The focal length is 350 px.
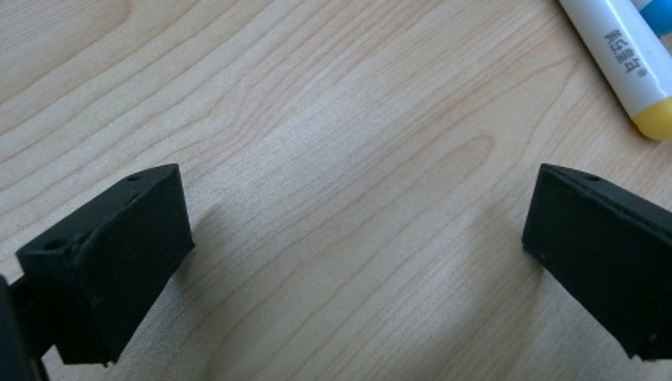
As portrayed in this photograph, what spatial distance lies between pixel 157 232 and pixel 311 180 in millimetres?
46

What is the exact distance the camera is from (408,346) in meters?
0.09

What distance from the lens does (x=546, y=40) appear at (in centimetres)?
12.3

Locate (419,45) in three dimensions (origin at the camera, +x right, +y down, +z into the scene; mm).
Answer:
(29, -52, 122)

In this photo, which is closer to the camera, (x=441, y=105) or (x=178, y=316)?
(x=178, y=316)

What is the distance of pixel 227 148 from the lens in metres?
0.10

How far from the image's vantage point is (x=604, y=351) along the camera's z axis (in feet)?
0.28

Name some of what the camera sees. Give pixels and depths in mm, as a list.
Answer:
- yellow-capped marker [626,67]: 107 mm

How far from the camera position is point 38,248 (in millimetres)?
46

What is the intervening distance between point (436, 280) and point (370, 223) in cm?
2.3

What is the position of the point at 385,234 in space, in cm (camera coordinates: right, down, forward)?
(1.4, 1.2, 9.6)

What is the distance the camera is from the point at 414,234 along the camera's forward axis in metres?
0.10

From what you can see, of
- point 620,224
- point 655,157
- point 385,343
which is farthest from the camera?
point 655,157

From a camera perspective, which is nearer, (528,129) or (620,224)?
(620,224)

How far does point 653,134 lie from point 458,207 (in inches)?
2.55

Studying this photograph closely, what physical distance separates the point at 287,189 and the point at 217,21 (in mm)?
71

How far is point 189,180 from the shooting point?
0.10 meters

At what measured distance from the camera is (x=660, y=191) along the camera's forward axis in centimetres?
10.2
